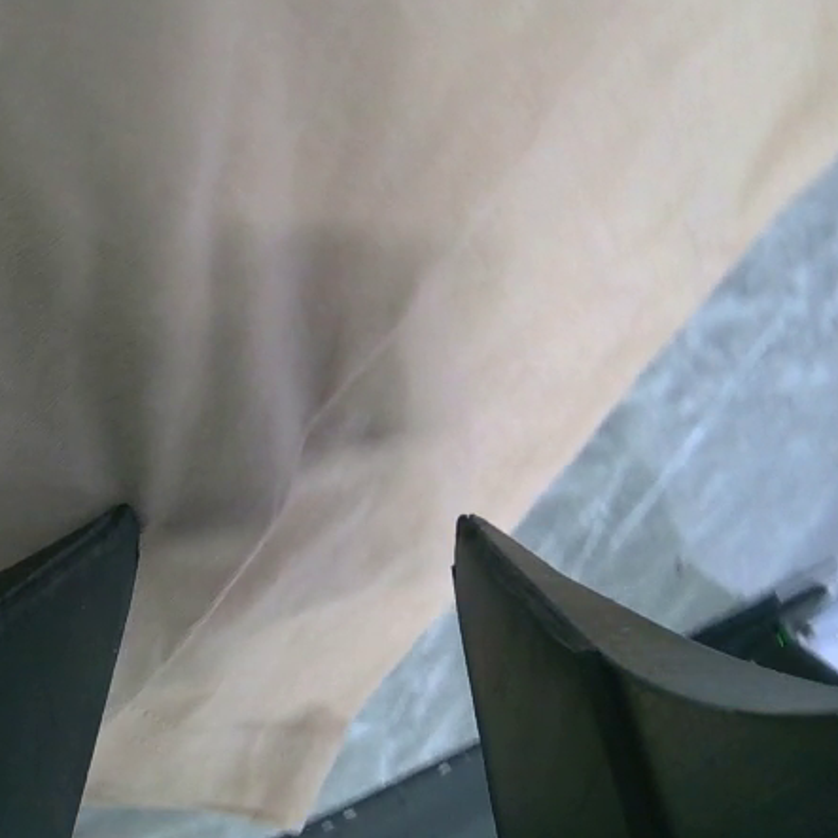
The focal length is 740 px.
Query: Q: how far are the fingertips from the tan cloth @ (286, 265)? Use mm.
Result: 51
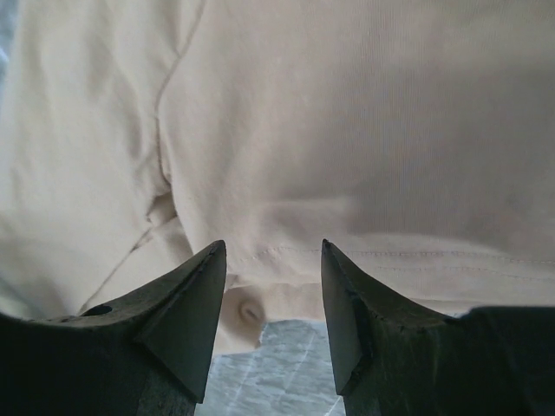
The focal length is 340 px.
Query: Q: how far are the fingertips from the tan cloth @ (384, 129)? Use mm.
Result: 69
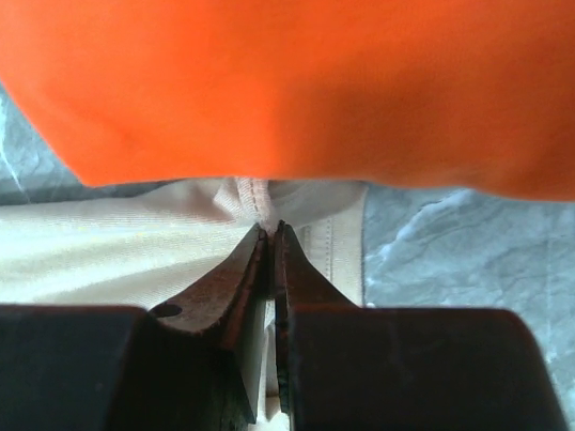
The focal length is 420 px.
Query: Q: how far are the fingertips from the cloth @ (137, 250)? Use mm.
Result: 71
